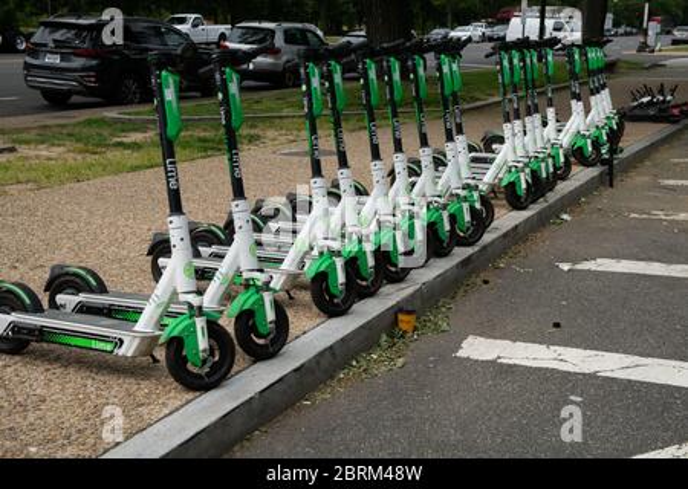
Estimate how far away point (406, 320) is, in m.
5.434
